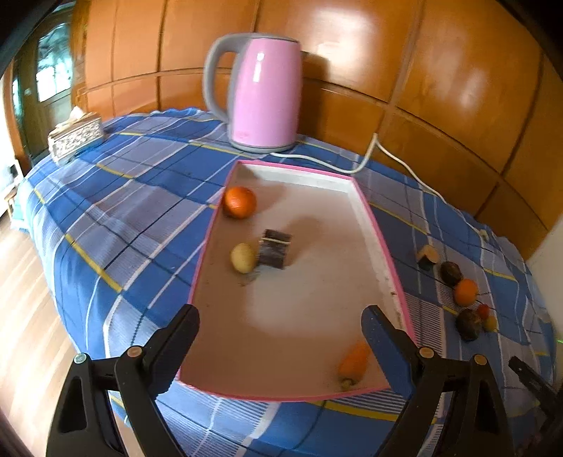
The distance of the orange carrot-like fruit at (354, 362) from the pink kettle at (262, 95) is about 40.5 centimeters.
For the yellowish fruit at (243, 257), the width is 2.4 centimeters.
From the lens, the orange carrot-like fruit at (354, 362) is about 14.4 centimeters away.
